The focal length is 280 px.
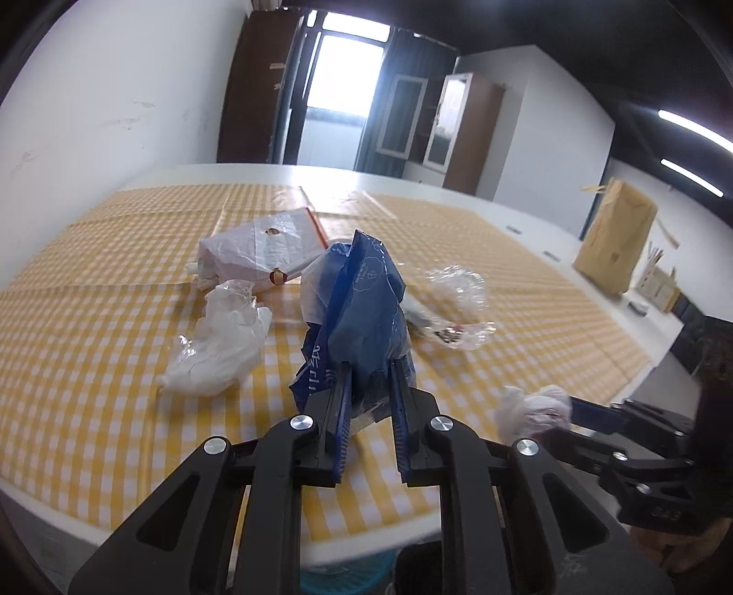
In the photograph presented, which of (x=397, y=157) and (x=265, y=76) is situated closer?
(x=265, y=76)

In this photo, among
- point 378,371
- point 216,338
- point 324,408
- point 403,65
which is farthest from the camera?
point 403,65

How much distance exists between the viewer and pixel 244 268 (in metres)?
0.23

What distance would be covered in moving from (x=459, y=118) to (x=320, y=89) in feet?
6.07

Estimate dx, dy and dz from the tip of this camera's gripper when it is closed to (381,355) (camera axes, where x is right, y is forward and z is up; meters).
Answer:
(0.005, -0.016, 0.013)

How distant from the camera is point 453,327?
27.2 cm

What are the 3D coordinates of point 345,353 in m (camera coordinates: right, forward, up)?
(-0.010, 0.116, -0.021)

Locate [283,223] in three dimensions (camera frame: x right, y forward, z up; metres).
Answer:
(-0.095, 0.288, 0.087)

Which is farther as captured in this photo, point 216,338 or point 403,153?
point 403,153

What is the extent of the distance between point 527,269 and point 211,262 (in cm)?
61.4

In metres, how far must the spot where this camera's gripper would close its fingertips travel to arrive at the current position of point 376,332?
0.03

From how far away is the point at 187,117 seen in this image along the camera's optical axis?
39.96 inches

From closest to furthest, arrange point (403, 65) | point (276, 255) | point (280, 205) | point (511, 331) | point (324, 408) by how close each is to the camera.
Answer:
point (324, 408) → point (276, 255) → point (511, 331) → point (280, 205) → point (403, 65)

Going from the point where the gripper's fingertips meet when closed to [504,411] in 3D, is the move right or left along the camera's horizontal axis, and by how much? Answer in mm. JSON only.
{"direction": "right", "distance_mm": 83}

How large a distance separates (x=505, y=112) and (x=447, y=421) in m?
2.91

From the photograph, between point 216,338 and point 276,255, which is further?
point 276,255

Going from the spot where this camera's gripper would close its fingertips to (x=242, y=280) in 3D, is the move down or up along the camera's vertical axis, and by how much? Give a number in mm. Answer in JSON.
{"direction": "up", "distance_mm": 53}

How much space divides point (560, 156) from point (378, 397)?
3.17 metres

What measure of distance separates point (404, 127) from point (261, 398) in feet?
11.38

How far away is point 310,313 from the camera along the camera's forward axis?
14.2 cm

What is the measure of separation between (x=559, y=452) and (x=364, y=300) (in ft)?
0.44

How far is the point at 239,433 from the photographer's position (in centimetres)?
15.7

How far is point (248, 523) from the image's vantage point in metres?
0.04

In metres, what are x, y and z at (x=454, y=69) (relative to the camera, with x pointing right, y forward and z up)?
(1.060, 2.504, 2.931)

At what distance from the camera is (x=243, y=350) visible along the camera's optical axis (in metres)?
0.17

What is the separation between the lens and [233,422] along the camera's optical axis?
163 mm

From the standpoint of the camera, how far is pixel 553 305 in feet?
1.45
